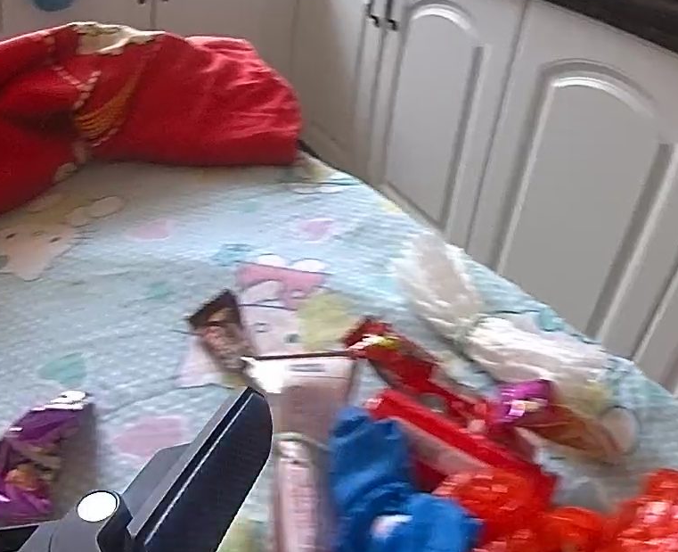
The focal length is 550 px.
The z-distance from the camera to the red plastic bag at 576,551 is 6.6 inches.
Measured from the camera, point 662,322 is 26.9 inches away.
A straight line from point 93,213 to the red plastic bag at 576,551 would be 14.6 inches long.
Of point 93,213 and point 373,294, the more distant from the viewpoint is point 93,213.
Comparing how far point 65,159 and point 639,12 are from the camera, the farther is point 639,12.
